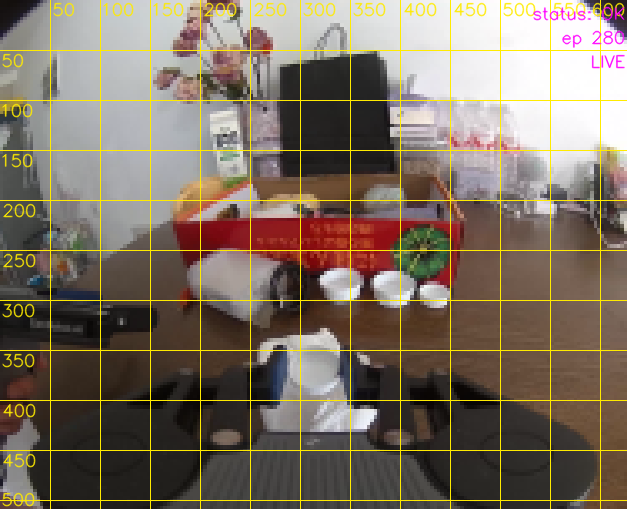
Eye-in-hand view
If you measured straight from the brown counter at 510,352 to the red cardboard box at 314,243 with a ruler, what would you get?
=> My estimate is 207 millimeters.
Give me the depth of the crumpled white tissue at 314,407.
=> That's 150 millimeters.
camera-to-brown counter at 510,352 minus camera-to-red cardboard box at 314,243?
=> Estimated -101 millimeters.
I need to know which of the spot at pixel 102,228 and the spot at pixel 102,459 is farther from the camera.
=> the spot at pixel 102,228
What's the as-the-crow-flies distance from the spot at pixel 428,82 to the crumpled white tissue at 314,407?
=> It comes to 719 millimeters.
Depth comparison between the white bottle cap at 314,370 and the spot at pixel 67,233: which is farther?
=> Looks like the spot at pixel 67,233.
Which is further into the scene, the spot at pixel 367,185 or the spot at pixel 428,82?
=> That would be the spot at pixel 428,82.
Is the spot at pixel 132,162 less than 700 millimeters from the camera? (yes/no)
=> No
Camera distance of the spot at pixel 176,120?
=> 842 millimeters or so.
